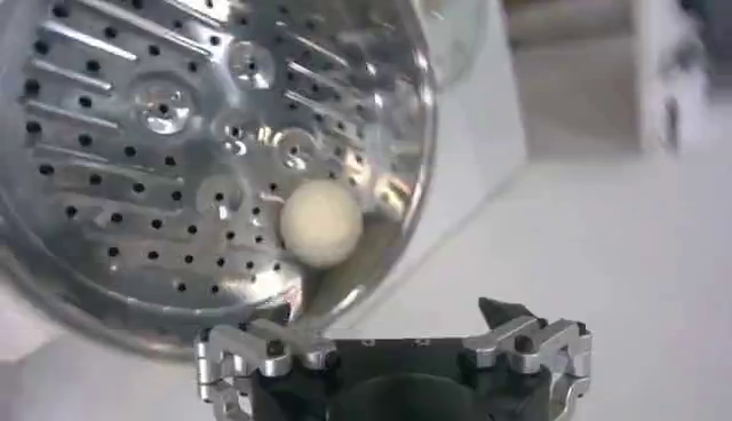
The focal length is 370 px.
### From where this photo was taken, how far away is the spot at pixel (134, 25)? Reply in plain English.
The distance from the camera to the spot at pixel (134, 25) is 25.2 centimetres.

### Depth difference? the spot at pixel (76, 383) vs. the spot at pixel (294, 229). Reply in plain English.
Along the depth axis, the spot at pixel (76, 383) lies beyond the spot at pixel (294, 229) by 6.4 centimetres.

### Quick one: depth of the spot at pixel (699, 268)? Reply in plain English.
The spot at pixel (699, 268) appears at a camera distance of 52.6 centimetres.

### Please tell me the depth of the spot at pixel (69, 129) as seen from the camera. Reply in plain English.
Relative to the camera, the spot at pixel (69, 129) sits at a depth of 24.5 centimetres.

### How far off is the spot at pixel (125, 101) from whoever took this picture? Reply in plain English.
The camera sees the spot at pixel (125, 101) at a depth of 25.9 centimetres.

